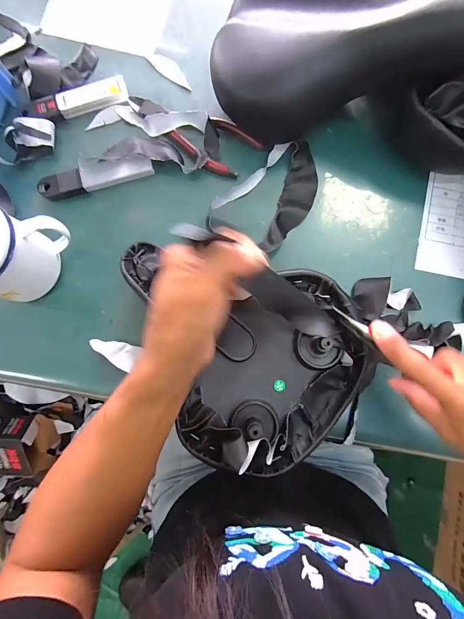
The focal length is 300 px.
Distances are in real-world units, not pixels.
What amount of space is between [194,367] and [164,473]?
1.086 ft

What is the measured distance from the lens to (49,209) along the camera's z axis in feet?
1.114

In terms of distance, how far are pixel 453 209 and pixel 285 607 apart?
1.251ft

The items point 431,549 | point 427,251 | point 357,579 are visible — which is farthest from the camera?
point 431,549

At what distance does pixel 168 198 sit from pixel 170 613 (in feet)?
1.121

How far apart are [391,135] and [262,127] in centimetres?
14.9

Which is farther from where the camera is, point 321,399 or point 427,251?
point 427,251

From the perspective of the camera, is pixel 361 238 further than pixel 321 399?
Yes

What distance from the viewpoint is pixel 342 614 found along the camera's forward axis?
15.1 cm

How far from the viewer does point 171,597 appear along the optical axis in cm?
14.4

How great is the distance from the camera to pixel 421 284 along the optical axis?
0.317 metres

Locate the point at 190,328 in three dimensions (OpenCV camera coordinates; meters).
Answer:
(-0.026, 0.012, 0.186)

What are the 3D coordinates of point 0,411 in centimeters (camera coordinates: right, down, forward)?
(-50.7, 22.3, 65.6)

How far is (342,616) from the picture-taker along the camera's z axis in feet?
0.495

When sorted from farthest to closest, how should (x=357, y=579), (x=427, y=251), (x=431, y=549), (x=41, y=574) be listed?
(x=431, y=549) > (x=427, y=251) > (x=41, y=574) > (x=357, y=579)

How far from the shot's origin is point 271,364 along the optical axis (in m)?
0.274

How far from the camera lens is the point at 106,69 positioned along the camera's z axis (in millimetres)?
365

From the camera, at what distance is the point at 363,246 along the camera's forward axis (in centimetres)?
33.0

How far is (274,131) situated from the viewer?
32.0cm

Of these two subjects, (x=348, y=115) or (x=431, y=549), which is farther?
(x=431, y=549)

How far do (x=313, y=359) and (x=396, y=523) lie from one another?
1085mm

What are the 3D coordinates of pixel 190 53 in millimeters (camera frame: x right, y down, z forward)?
(-51, -311, 363)

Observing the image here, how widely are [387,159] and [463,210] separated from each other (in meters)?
0.100
